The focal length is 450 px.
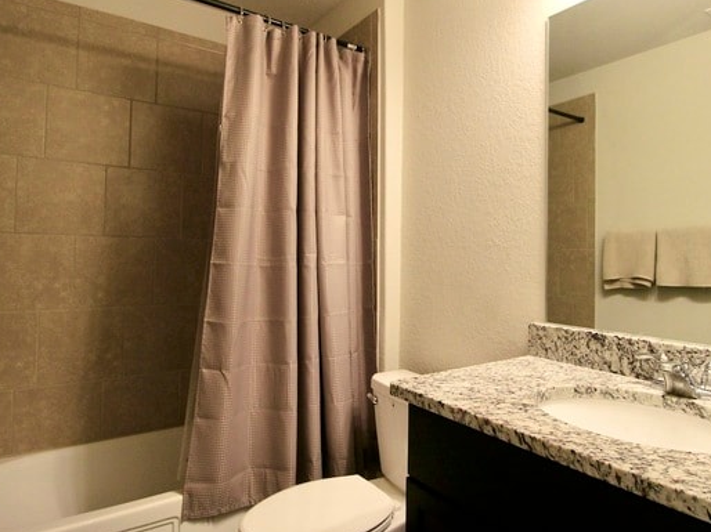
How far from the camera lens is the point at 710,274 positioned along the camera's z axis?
1.02 m

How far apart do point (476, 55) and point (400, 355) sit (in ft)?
4.02

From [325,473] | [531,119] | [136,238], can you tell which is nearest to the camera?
[531,119]

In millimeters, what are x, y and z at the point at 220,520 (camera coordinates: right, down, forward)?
(-454, 864, 1549)

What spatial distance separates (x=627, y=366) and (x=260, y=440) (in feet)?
3.98

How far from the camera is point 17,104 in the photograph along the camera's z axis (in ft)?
6.09

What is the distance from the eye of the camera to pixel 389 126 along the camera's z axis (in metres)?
1.90

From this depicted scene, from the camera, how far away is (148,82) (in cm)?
210

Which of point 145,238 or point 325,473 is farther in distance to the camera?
point 145,238

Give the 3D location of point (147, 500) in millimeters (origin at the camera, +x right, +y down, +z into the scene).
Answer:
(-647, 735, 1436)

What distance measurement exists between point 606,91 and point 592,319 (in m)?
0.65

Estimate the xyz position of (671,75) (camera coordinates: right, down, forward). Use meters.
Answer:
(0.80, -0.48, 1.08)

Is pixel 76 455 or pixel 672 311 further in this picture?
pixel 76 455

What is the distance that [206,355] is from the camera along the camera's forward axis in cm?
154

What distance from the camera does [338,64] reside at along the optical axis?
6.04 feet

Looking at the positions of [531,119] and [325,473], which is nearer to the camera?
[531,119]

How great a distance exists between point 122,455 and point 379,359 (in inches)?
47.4

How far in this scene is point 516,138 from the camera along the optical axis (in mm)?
1436

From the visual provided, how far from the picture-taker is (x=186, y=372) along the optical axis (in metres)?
2.19

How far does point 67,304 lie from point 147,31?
4.22ft

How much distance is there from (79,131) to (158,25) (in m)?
0.63

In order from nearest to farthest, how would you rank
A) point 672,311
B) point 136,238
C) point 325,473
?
point 672,311 → point 325,473 → point 136,238

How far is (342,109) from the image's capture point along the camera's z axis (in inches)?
73.3
